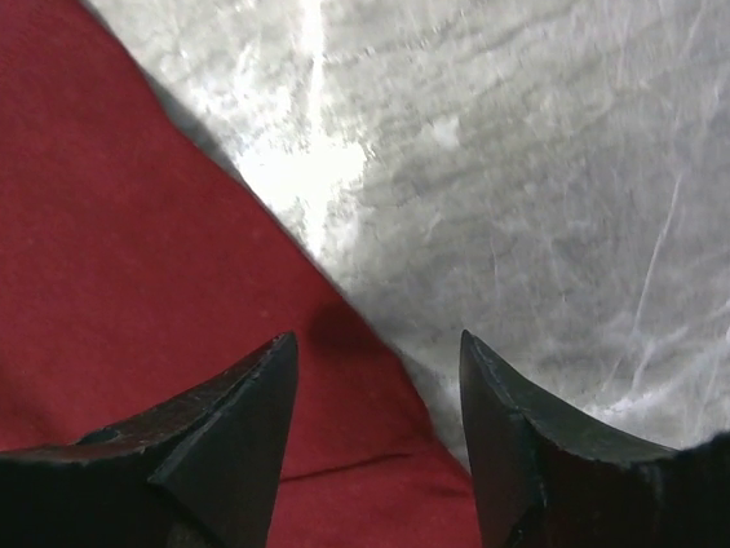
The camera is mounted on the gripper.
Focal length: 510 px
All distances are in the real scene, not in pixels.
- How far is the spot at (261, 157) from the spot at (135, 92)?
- 0.041 m.
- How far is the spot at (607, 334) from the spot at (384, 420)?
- 0.074 m.
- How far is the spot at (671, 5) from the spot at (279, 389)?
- 0.131 m.
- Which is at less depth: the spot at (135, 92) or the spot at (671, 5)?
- The spot at (671, 5).
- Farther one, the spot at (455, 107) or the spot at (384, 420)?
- The spot at (384, 420).
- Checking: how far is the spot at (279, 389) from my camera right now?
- 0.128 m.
